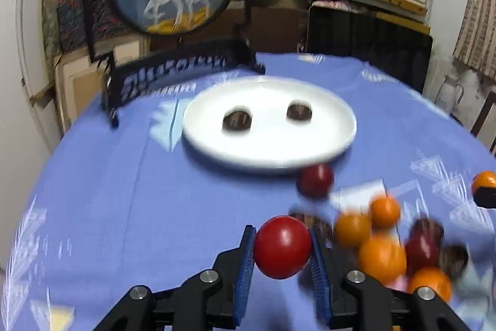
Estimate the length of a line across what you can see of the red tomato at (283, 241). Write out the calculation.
Real size ≈ 3.2 cm
Edges: (283, 215), (283, 279)
Apparent size = 279 − 215 = 64 px
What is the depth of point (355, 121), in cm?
32.7
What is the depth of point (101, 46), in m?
0.825
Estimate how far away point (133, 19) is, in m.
0.311
